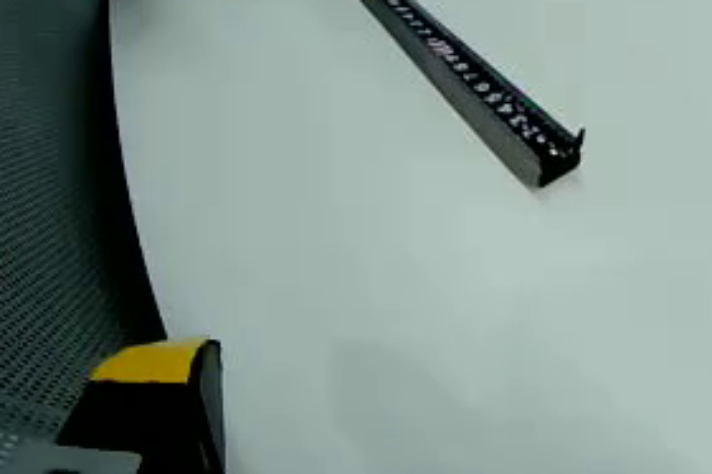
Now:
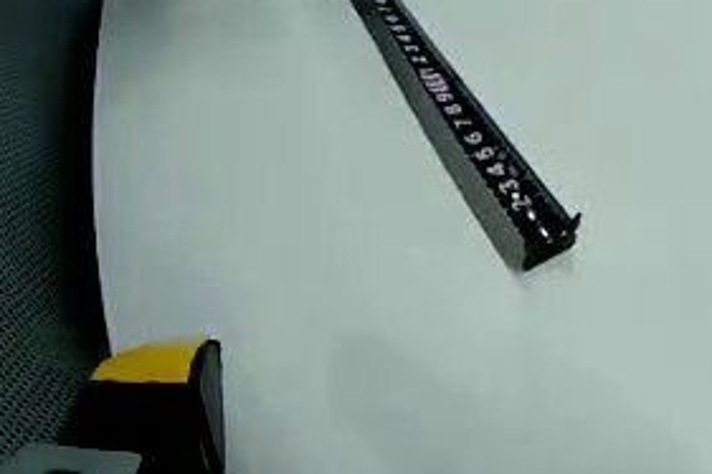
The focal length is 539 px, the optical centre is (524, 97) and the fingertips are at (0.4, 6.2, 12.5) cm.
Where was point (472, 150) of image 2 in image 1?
[495, 107]
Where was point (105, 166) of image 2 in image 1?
[133, 152]
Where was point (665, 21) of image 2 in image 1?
out of view
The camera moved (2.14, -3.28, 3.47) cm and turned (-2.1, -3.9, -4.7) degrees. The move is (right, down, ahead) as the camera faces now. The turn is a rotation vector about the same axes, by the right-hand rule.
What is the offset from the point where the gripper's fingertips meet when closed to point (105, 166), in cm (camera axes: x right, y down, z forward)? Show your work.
Same point in image 1: (133, 152)
Lens distortion: too large to triangulate
Depth by eye ~ 22.3 cm
Right of the camera ~ -22.5 cm
Down from the camera ~ 3.7 cm
From the fingertips = (right, down, depth) - fingertips = (-22.5, 3.7, 22.3) - (0.4, 6.2, 12.5) = (-22.9, -2.5, 9.8) cm
Is that point where the fingertips would close? no
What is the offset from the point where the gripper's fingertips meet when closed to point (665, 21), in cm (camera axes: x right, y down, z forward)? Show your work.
Same point in image 1: out of view, so can't triangulate
Depth by eye ~ 32.9 cm
Right of the camera ~ 8.8 cm
Down from the camera ~ -4.8 cm
From the fingertips = (right, down, depth) - fingertips = (8.8, -4.8, 32.9) - (0.4, 6.2, 12.5) = (8.4, -11.0, 20.4) cm
Is that point where the fingertips would close? no
